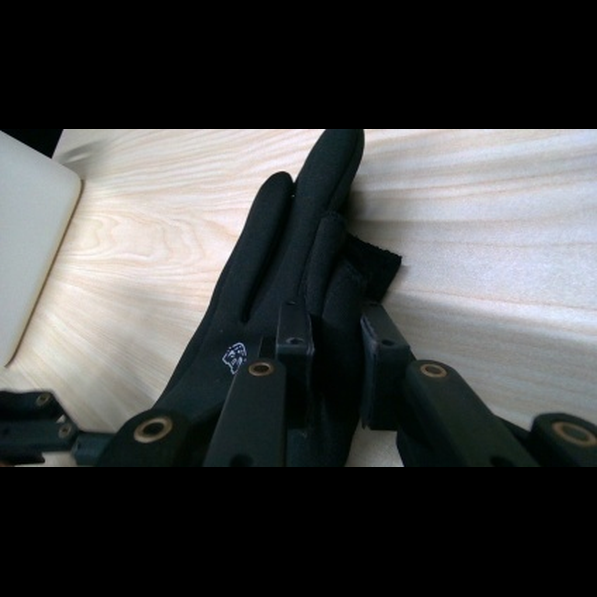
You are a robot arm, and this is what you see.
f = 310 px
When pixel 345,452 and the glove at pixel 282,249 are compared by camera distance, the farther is the glove at pixel 282,249.
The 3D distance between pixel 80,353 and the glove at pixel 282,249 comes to 0.25 m.
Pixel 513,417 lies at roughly 0.09 m from the camera.
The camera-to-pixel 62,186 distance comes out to 0.36 m.
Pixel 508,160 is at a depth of 0.11 m.
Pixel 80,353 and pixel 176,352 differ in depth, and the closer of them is pixel 176,352.
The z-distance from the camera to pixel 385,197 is 0.13 m.
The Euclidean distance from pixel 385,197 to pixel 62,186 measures 0.41 m.
